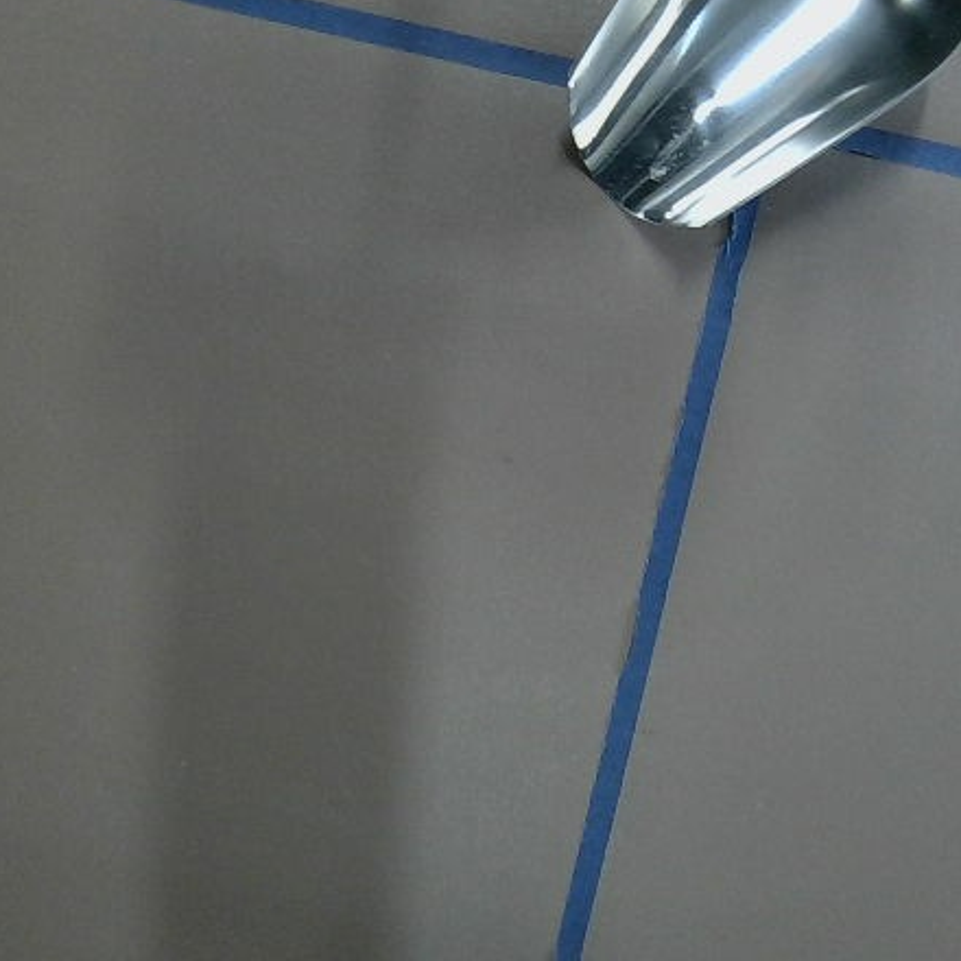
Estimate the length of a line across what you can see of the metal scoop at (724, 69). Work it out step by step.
Physical size ≈ 11.6 cm
Edges: (575, 69), (933, 69)
Apparent size = 933 - 575 = 358 px
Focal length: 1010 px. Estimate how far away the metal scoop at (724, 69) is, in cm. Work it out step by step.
Distance from the camera = focal length * physical size / apparent size = 1010 * 11.6 / 358 = 32.7 cm
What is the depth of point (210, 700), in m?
0.37
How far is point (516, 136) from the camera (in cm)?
35.8
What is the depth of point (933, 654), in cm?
37.3
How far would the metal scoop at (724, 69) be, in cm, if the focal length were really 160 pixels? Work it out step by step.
Distance from the camera = focal length * physical size / apparent size = 160 * 11.6 / 358 = 5.2 cm
